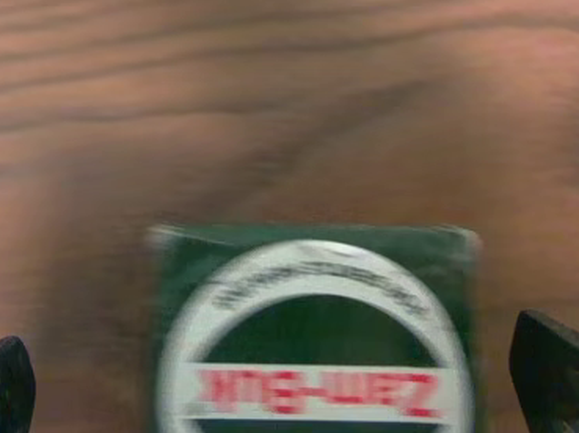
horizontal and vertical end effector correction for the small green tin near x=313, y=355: 10 mm to the right and 4 mm up
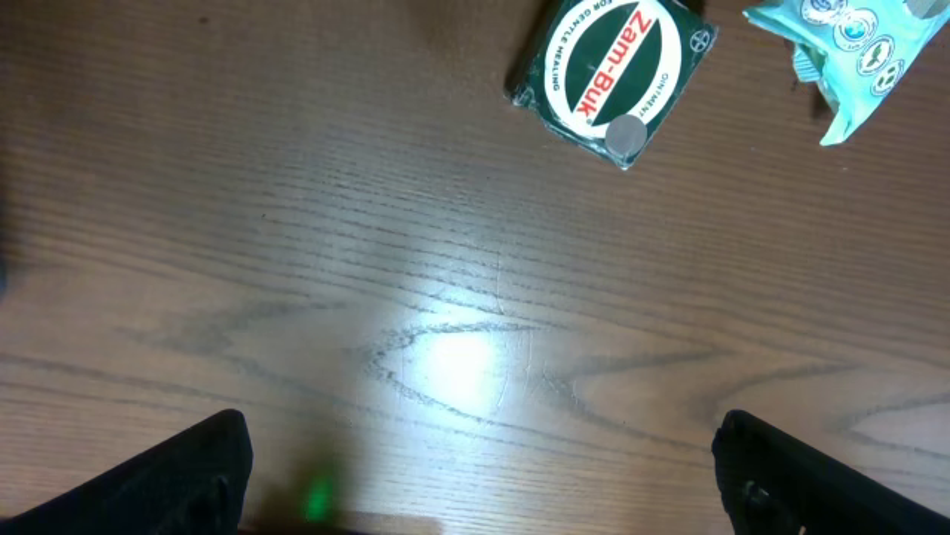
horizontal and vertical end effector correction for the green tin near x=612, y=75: 54 mm to the right and 57 mm up
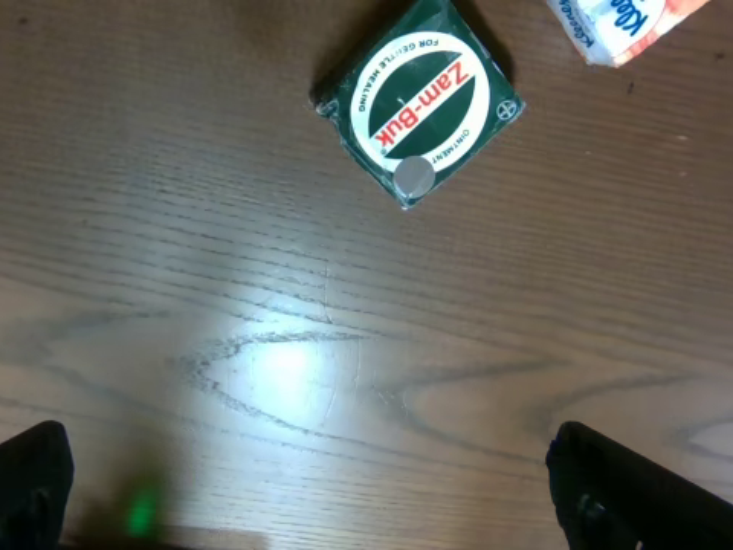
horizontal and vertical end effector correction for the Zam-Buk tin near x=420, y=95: 46 mm to the right and 50 mm up
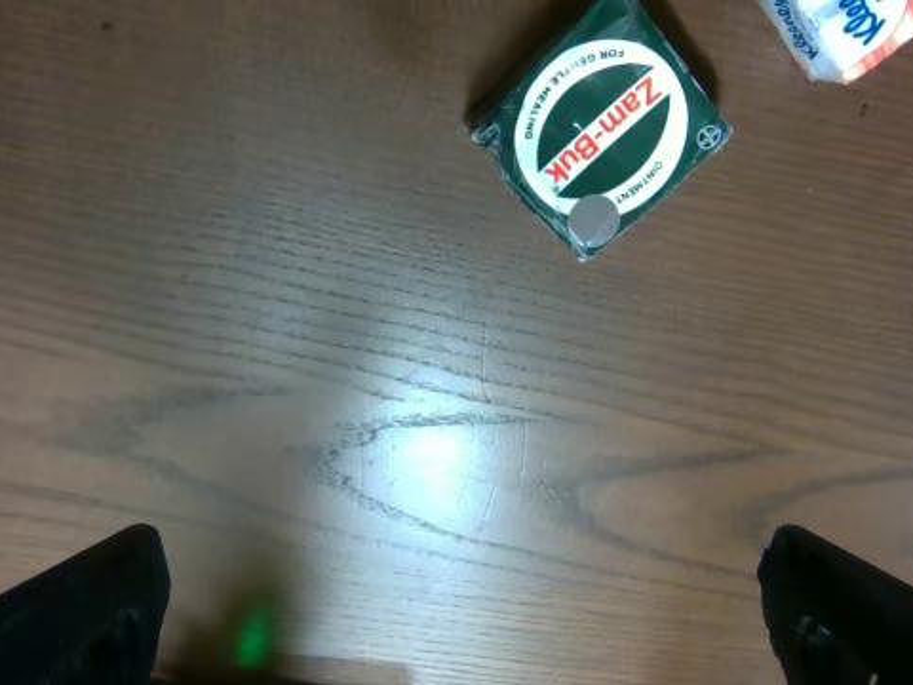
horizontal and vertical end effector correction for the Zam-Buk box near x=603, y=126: 47 mm to the right and 48 mm up
